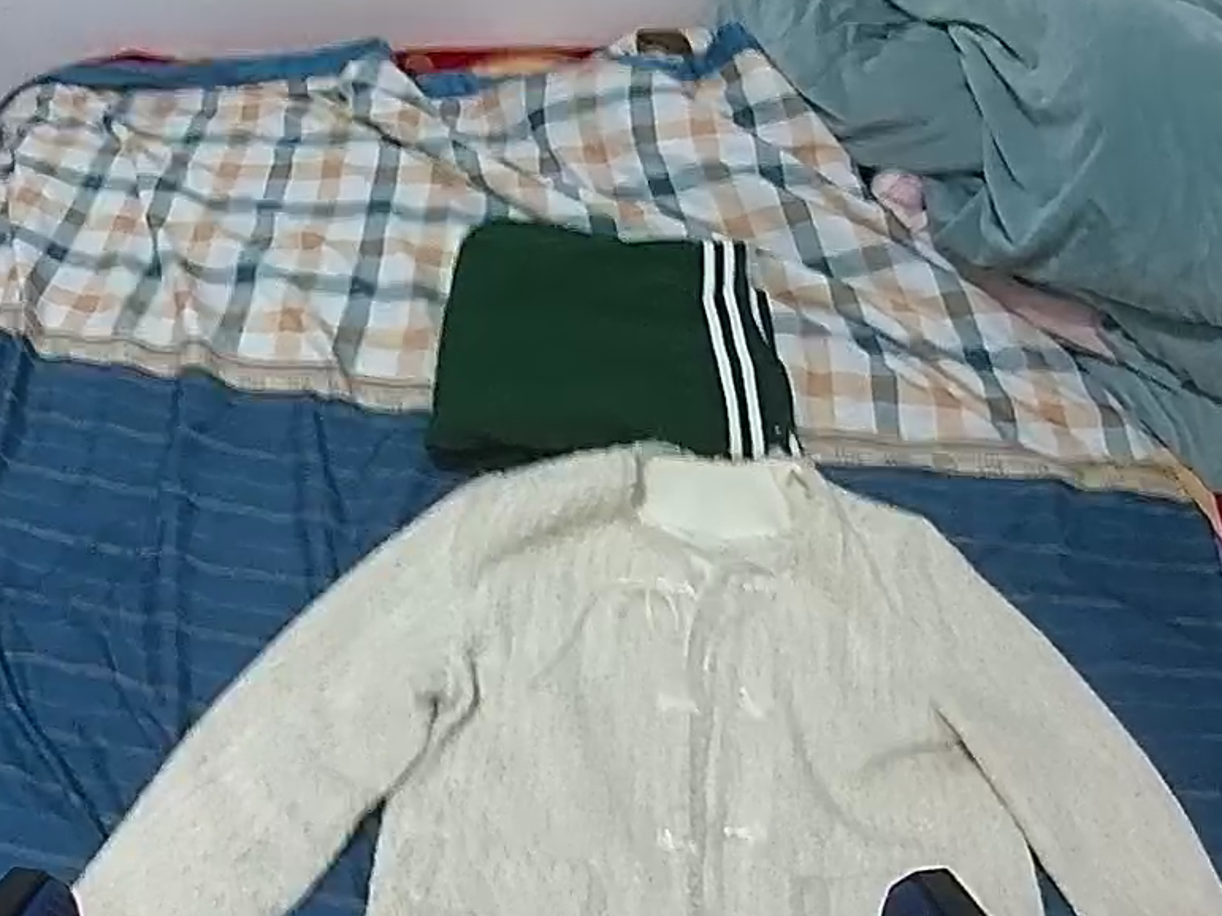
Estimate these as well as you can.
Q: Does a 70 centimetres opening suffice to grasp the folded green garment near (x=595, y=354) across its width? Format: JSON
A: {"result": true}
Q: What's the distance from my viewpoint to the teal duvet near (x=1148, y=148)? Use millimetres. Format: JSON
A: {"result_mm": 715}
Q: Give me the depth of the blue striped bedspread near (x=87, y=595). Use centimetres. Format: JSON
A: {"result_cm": 83.1}
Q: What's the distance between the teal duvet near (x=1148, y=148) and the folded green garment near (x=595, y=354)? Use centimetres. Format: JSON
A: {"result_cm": 61.2}
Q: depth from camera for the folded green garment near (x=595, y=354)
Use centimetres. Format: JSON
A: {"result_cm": 89.3}
